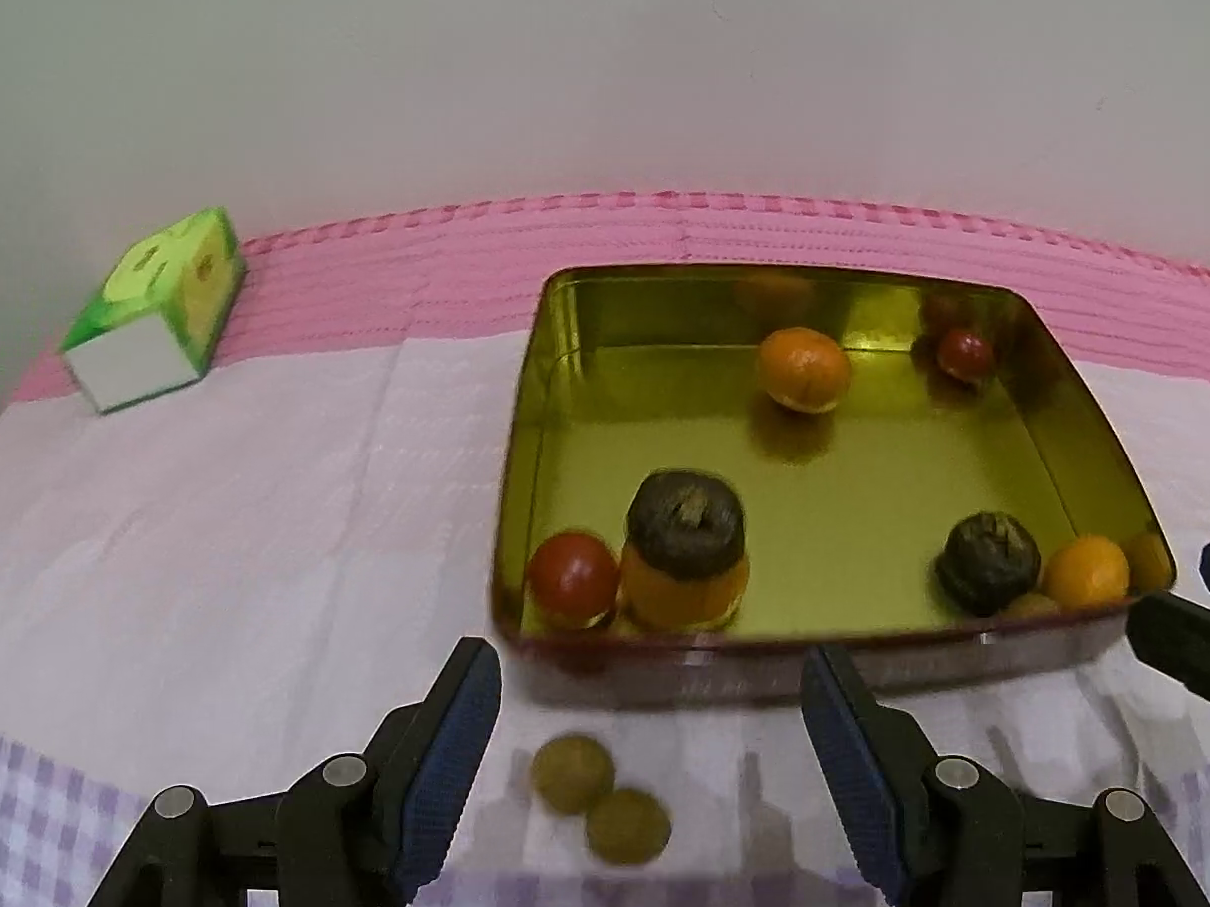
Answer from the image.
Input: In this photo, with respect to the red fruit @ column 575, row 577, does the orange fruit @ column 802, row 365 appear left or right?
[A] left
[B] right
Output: [B] right
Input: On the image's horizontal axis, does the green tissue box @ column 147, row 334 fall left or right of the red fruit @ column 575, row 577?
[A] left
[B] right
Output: [A] left
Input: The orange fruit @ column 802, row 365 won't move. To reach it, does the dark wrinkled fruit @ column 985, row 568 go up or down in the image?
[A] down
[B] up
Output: [B] up
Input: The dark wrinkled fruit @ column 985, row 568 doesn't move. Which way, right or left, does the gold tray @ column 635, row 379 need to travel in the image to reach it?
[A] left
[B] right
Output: [B] right
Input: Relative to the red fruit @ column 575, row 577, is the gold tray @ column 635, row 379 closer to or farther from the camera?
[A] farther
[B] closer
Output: [A] farther
